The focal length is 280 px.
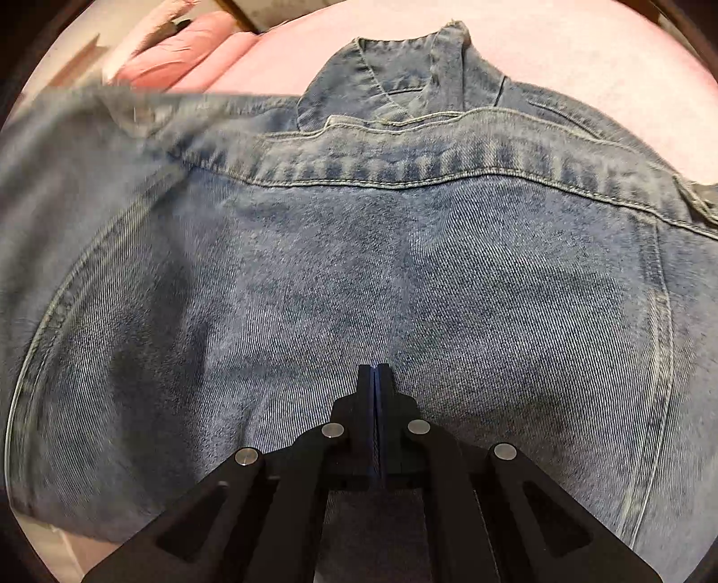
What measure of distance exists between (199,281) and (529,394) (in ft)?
0.631

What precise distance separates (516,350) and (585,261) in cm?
5.4

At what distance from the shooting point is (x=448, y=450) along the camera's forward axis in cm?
6.3

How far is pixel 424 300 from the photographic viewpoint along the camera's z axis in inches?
4.98

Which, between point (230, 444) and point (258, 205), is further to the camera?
point (258, 205)

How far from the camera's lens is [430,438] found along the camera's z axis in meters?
0.069

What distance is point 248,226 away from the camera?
0.170m

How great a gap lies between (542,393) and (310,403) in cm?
10.1

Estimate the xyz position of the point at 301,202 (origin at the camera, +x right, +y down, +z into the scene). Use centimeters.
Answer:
(-4.2, -6.8, 16.7)

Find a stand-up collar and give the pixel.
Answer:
(404, 62)

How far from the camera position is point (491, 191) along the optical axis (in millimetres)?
121

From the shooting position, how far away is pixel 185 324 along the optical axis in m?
0.146

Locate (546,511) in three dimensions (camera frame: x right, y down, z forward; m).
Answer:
(0.045, 0.051, 0.043)

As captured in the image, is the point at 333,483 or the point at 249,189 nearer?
the point at 333,483

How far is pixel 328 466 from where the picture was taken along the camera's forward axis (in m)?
0.065

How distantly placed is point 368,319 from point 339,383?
0.110ft

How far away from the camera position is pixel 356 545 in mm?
85

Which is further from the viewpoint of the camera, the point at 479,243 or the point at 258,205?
the point at 258,205
